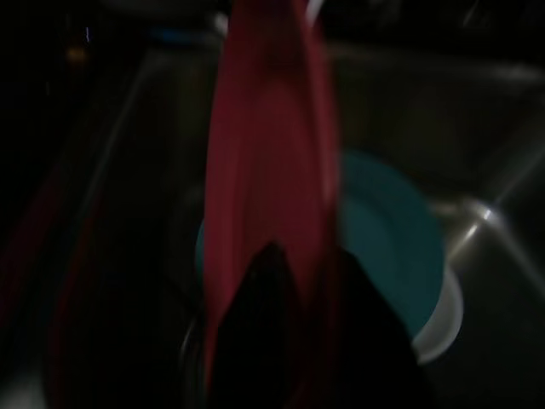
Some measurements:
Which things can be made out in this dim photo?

A long red object, a teal plate, a white dish partly hidden under it, dark gripper fingers and a metal sink are in view.

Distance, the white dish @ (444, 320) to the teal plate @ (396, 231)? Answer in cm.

about 12.1 centimeters

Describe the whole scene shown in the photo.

This is a very dark, blurry view down into a metal sink. A long red object rises up the middle, in front of a round teal plate with a white dish partly showing beneath it. Dark shapes that look like gripper fingers are at the bottom, and light glints off the metal on the right.

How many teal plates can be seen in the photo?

One teal plate

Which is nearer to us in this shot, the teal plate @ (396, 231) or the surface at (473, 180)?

the teal plate @ (396, 231)

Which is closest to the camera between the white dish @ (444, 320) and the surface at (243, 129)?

the surface at (243, 129)

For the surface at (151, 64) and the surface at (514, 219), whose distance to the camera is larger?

the surface at (514, 219)

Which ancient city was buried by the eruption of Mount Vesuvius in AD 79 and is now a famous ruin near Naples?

The city was Pompeii.

